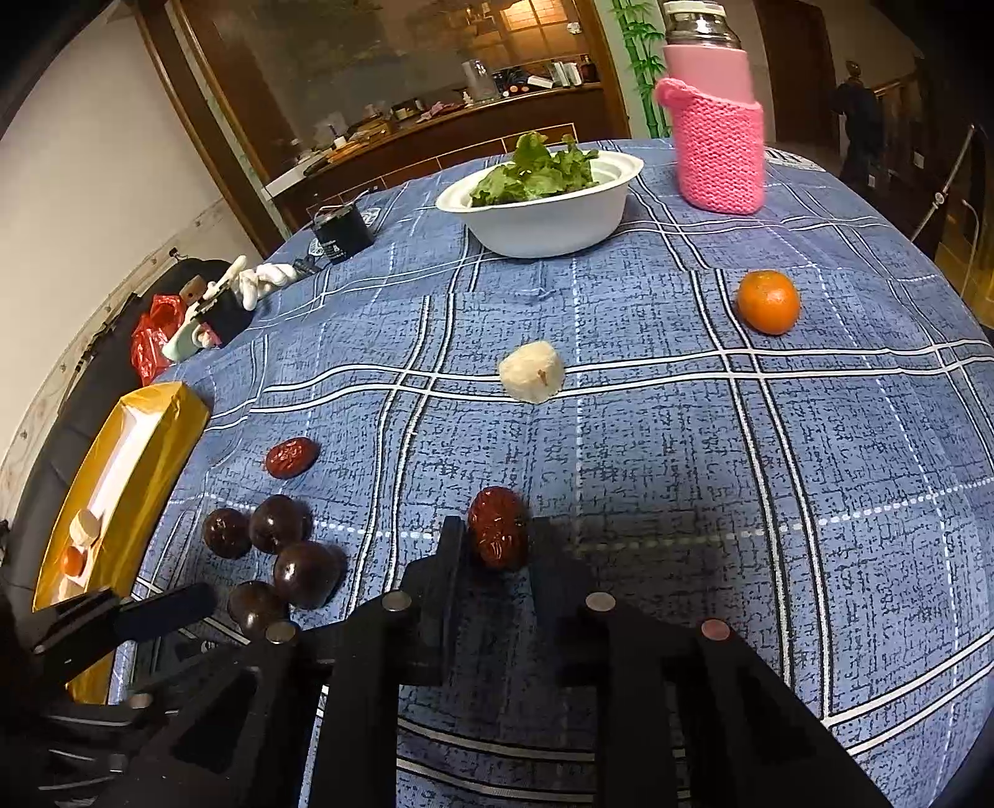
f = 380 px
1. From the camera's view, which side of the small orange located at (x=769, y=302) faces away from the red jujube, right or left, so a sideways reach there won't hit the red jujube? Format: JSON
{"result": "right"}
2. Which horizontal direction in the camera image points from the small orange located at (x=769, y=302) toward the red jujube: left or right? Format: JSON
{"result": "left"}
